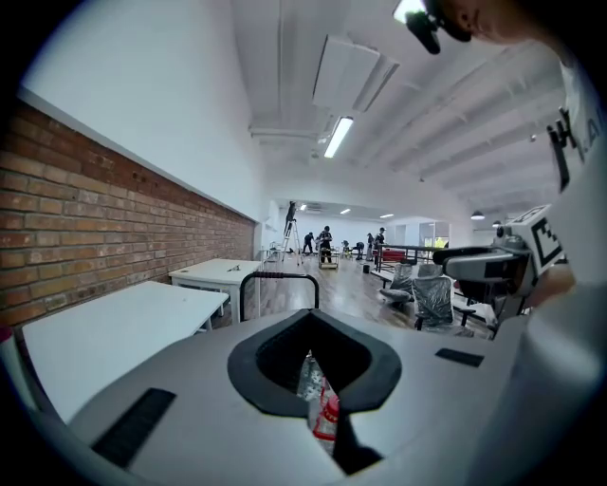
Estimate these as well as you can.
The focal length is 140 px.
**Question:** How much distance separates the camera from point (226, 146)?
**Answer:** about 1298 mm

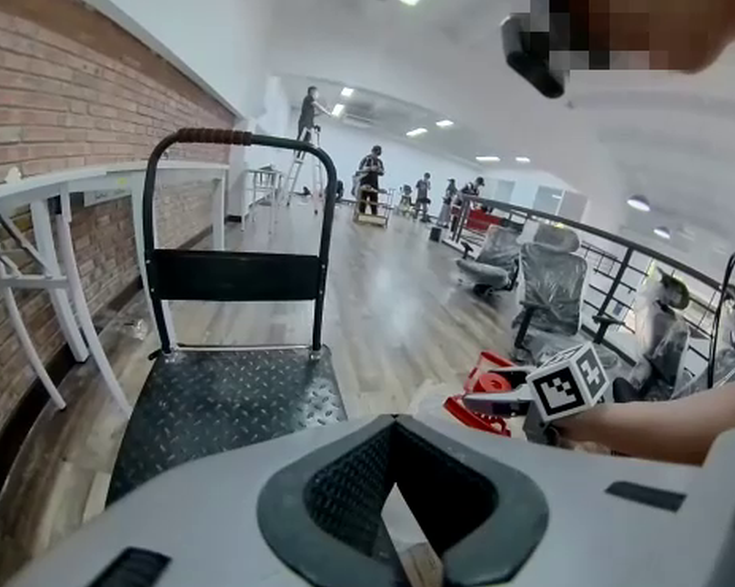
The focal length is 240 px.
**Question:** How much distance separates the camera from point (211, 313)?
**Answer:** about 1196 mm

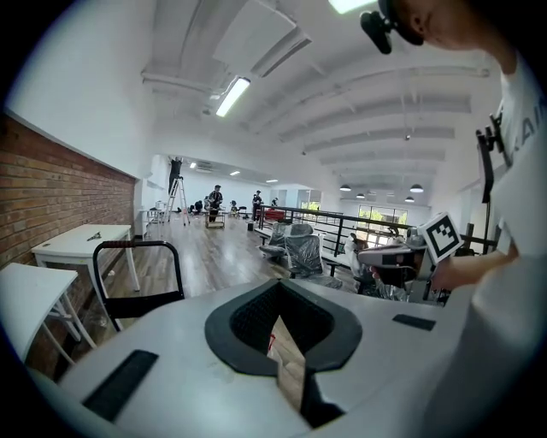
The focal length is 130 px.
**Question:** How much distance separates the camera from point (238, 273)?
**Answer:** about 1826 mm

